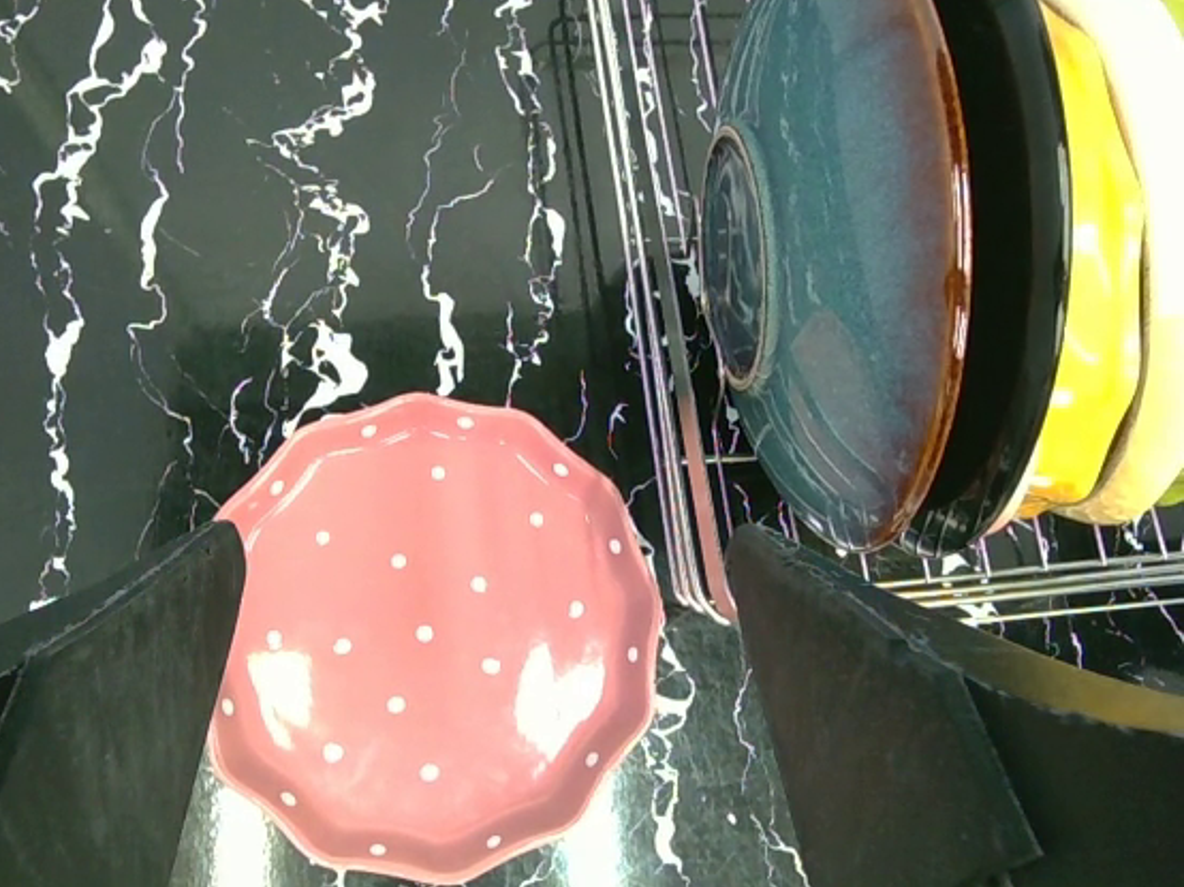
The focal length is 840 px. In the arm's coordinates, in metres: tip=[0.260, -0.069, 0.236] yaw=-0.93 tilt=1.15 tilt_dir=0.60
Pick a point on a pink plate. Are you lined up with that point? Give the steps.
Pink plate: at (437, 691)
Going straight down, the gripper lands at: (440, 622)
Error right in the image ~ 0.000 m
Error up in the image ~ -0.029 m
Image right, in the arm's axes = (cos(yaw), sin(yaw)) = (cos(-0.93), sin(-0.93)) = (0.598, -0.802)
Image up, in the arm's axes = (-sin(yaw), cos(yaw)) = (0.802, 0.598)
Move = error right * image right + error up * image up = 0.000 * (0.598, -0.802) + (-0.029) * (0.802, 0.598) = (-0.023, -0.017) m
Target = tip + move = (0.260, -0.069) + (-0.023, -0.017) = (0.237, -0.086) m
Distance to move = sqrt((-0.023)**2 + (-0.017)**2) = 0.029 m
Lined up (within 0.02 m)? 0.029 >= 0.02, so no
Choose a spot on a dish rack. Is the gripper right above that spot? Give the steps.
Dish rack: at (655, 13)
Going straight down, the gripper lands at: (440, 622)
Error right in the image ~ 0.108 m
Error up in the image ~ 0.336 m
Image right, in the arm's axes = (cos(yaw), sin(yaw)) = (cos(-0.93), sin(-0.93)) = (0.598, -0.802)
Image up, in the arm's axes = (-sin(yaw), cos(yaw)) = (0.802, 0.598)
Move = error right * image right + error up * image up = 0.108 * (0.598, -0.802) + 0.336 * (0.802, 0.598) = (0.334, 0.114) m
Target = tip + move = (0.260, -0.069) + (0.334, 0.114) = (0.594, 0.045) m
Distance to move = sqrt(0.334**2 + 0.114**2) = 0.353 m
Lined up (within 0.02 m)? 0.353 >= 0.02, so no
